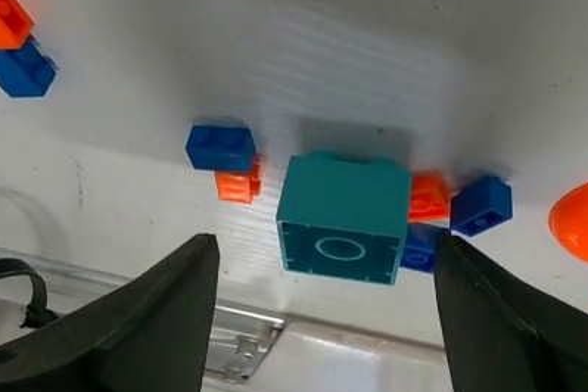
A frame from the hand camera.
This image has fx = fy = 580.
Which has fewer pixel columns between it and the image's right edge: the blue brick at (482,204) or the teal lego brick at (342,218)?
The blue brick.
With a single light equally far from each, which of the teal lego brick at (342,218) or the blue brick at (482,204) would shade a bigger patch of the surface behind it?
The teal lego brick.
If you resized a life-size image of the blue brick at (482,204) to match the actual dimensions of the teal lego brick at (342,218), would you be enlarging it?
Yes.
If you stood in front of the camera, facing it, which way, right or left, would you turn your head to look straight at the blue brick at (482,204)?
Left.
